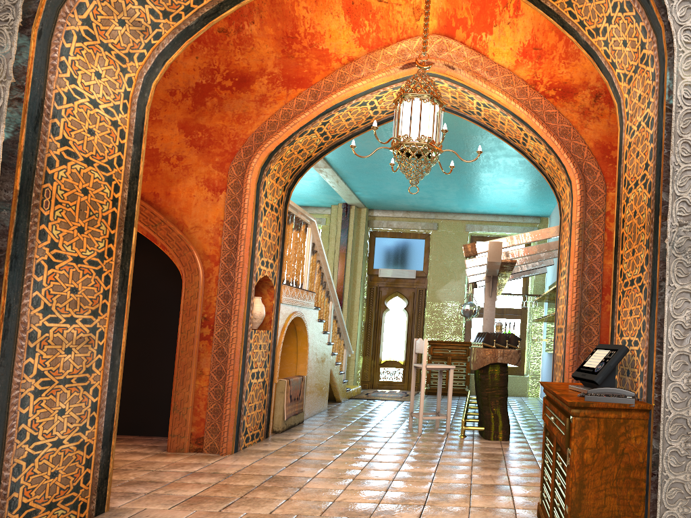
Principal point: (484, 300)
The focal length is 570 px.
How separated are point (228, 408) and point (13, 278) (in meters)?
3.23

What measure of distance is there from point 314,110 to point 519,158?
4.16m

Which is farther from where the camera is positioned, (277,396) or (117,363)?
(277,396)

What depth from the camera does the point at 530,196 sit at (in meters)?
12.3

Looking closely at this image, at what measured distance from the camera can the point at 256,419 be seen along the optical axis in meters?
6.89

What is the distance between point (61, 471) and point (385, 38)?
508 cm

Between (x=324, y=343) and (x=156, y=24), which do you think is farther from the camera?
(x=324, y=343)

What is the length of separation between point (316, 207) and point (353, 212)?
1148 mm

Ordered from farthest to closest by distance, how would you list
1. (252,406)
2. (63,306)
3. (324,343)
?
(324,343) > (252,406) > (63,306)

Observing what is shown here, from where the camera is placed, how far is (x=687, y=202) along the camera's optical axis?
3.08m

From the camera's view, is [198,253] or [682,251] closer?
[682,251]

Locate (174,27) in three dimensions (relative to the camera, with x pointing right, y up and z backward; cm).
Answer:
(-229, 199, -418)

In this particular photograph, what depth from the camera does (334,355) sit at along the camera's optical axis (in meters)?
10.5

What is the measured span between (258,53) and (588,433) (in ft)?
18.9

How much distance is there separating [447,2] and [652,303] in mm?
4576

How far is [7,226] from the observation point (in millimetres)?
3148

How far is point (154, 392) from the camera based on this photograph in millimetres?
7055

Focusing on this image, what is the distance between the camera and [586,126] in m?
6.49

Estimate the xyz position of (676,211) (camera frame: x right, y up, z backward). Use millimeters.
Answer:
(1024, 476, -3083)

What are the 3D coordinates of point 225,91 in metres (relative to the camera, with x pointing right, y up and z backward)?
(-2.96, 2.35, -6.48)

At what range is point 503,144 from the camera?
29.9 ft

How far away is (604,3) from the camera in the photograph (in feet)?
12.3

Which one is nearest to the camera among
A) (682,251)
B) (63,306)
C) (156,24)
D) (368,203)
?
(682,251)
